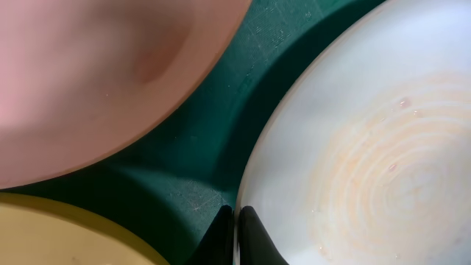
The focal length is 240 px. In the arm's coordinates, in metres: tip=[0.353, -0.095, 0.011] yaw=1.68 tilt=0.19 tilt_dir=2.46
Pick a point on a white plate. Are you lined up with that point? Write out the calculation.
White plate: pixel (355, 186)
Where the gripper would land: (229, 195)
Error right in the image ≈ 0.060 m
Error up in the image ≈ 0.004 m
Image right, in the arm's axes = (cos(yaw), sin(yaw)) = (cos(1.68), sin(1.68)) = (-0.109, 0.994)
Image up, in the arm's axes = (-sin(yaw), cos(yaw)) = (-0.994, -0.109)
Move = error right · image right + error up · image up = 0.060 · (-0.109, 0.994) + 0.004 · (-0.994, -0.109) = (-0.011, 0.059) m
Target = tip + move = (0.353, -0.095) + (-0.011, 0.059) = (0.342, -0.036) m
Distance to move = √((-0.011)² + 0.059²) = 0.060 m
Lined up (within 0.02 m)? 0.060 ≥ 0.02, so no
